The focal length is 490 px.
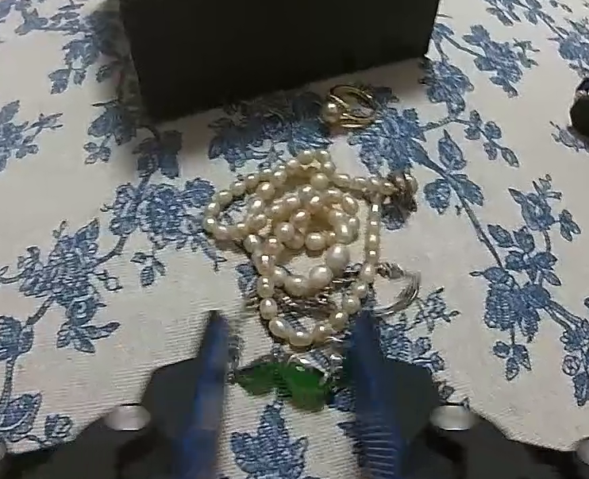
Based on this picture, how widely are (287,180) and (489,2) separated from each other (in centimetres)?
18.2

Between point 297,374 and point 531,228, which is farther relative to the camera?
point 531,228

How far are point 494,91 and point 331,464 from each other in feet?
0.55

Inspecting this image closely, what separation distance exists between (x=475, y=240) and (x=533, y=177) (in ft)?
0.14

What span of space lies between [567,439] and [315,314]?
8.3 centimetres

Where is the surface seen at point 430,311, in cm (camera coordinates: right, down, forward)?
(4.0, 2.2, 13.9)

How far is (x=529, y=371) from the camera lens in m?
0.13

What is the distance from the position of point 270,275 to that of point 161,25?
8.7 cm

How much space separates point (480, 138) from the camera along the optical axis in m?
0.18

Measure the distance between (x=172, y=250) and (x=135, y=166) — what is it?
40 mm

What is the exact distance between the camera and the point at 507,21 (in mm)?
232

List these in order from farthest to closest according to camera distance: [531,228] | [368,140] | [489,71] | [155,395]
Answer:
[489,71]
[368,140]
[531,228]
[155,395]

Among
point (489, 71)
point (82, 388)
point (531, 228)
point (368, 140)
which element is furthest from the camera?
point (489, 71)

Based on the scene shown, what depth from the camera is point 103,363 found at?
127 millimetres

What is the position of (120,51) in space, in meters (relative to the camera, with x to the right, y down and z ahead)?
(-0.082, -0.088, 0.207)

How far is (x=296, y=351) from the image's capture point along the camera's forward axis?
0.13m

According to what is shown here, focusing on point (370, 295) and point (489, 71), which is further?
point (489, 71)

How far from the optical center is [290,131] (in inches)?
7.00

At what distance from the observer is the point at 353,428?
0.393 feet

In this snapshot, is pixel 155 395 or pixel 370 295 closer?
pixel 155 395

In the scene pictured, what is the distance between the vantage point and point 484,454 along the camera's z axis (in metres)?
0.07

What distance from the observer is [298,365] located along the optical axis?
0.422 ft

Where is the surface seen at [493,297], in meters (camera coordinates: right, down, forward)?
(0.061, 0.019, 0.141)
